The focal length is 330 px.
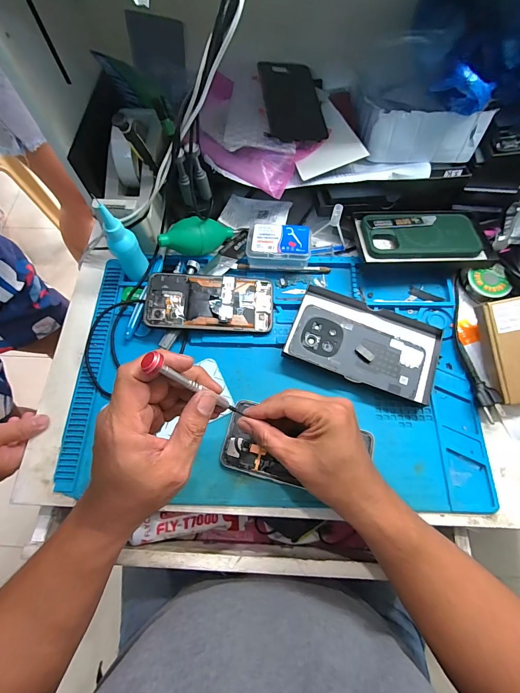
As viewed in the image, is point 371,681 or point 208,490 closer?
point 371,681

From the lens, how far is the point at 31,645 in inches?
10.08

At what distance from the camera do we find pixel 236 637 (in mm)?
280

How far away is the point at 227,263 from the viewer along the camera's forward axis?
0.464 m

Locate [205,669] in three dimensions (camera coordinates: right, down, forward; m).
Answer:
(-0.042, 0.248, 0.254)

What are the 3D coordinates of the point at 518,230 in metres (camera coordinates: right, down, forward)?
(0.340, -0.153, 0.437)

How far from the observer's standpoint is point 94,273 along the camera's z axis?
0.475 meters

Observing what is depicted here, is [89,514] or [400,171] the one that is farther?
[400,171]

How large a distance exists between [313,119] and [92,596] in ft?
1.862

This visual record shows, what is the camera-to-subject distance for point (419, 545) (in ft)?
0.922

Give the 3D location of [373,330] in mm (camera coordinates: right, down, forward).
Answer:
(143, -20, 417)

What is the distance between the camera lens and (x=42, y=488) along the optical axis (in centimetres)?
36.9

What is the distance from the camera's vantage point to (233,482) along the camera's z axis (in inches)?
14.31

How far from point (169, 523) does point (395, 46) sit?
2.168 feet

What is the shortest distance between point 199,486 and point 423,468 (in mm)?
246

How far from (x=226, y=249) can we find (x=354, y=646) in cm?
45.8

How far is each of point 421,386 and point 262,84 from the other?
1.464ft

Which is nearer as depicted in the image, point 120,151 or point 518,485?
point 518,485

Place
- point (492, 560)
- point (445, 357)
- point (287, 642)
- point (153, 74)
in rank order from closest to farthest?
point (287, 642) < point (445, 357) < point (153, 74) < point (492, 560)

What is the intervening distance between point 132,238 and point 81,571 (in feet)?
1.125

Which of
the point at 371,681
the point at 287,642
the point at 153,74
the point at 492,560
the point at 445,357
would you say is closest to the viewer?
the point at 371,681

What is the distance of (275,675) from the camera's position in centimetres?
25.4

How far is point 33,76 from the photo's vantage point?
358 millimetres
